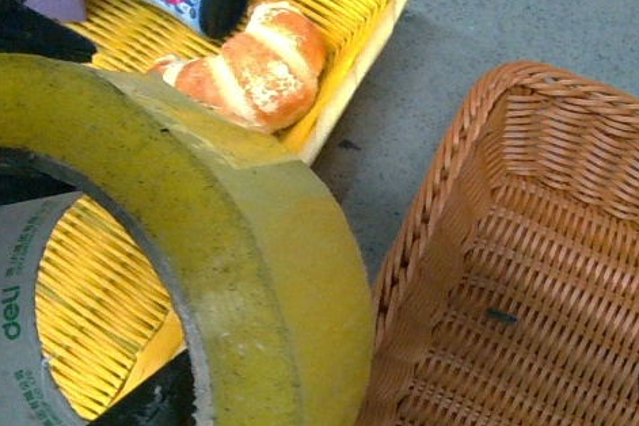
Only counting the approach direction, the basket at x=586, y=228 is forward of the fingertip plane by 19.1 centimeters.
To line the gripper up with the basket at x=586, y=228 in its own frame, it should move 11.6 centimeters right and 7.6 centimeters down.
